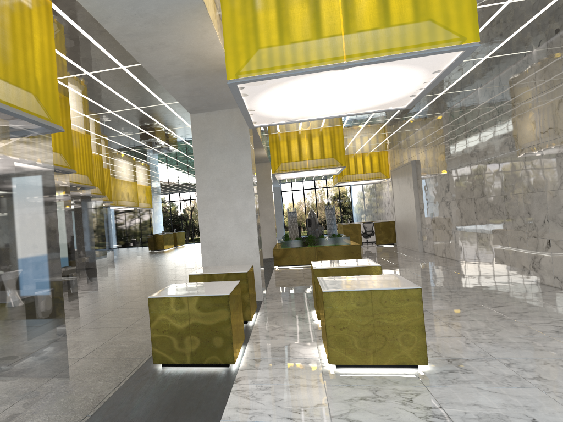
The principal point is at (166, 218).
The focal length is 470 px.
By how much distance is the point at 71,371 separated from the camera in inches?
300

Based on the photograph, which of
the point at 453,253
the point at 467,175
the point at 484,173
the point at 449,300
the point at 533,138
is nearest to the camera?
the point at 449,300

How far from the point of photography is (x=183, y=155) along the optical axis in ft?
82.0

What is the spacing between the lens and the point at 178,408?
5754 mm

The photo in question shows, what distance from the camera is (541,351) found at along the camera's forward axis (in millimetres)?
6838

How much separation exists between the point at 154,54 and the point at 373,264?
19.6 ft

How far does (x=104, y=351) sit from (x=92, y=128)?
989 centimetres

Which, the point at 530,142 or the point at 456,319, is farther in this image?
the point at 530,142

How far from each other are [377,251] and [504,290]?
14089mm

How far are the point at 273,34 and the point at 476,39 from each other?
2.41 meters

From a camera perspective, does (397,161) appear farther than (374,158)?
No

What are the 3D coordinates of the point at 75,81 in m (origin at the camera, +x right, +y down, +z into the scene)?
(-2.22, -3.31, 11.33)

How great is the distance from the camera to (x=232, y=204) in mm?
13073

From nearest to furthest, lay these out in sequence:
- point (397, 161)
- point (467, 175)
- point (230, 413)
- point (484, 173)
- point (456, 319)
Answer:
1. point (230, 413)
2. point (456, 319)
3. point (484, 173)
4. point (467, 175)
5. point (397, 161)

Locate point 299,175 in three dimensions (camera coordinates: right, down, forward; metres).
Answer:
(6.17, -2.02, 21.92)

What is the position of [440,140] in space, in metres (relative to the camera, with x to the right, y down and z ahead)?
(11.24, -3.18, 19.29)

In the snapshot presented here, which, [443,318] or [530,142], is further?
[530,142]

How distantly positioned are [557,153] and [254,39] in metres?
9.30

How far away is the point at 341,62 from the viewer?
6.07m

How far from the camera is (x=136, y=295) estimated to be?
1556 cm

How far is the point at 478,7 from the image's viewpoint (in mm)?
8842

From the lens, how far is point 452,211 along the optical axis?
733 inches

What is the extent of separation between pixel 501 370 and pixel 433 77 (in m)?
4.21
